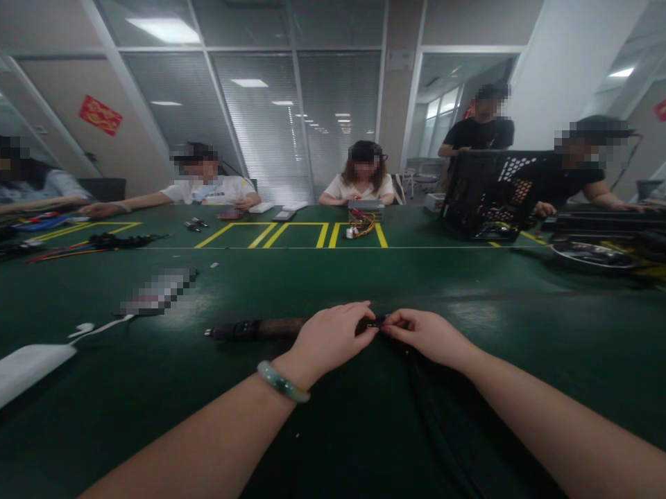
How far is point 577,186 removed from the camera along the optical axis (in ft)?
3.720

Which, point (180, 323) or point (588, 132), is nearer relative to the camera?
point (180, 323)

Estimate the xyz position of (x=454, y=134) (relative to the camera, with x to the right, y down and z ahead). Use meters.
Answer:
(0.968, -1.221, 1.613)

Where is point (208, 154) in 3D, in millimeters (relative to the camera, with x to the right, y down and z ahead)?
(-735, -759, 1340)

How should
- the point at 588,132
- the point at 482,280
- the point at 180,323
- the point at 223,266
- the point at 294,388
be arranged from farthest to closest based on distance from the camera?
1. the point at 588,132
2. the point at 223,266
3. the point at 482,280
4. the point at 180,323
5. the point at 294,388

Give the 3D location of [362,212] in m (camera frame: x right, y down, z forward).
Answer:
(0.117, -0.191, 0.825)

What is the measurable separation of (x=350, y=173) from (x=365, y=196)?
211 mm

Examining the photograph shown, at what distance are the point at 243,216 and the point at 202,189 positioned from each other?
54.9 cm

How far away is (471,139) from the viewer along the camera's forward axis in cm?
154.6

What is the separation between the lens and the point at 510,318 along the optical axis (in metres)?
0.402

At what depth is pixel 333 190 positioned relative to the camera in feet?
4.419

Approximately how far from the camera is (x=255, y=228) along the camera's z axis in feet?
2.945

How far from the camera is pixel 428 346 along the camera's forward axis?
0.941 ft

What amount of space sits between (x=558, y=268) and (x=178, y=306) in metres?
0.908

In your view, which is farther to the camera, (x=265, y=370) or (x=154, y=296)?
(x=154, y=296)

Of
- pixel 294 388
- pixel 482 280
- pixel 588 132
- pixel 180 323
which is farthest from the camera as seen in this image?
pixel 588 132

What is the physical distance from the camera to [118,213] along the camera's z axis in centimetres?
114.0

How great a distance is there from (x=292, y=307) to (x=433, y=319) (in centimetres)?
27.2

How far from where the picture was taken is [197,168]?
4.389 feet

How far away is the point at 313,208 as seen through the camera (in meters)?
1.251

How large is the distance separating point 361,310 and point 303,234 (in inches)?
21.19

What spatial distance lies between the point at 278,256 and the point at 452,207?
691 mm

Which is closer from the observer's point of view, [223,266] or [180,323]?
[180,323]
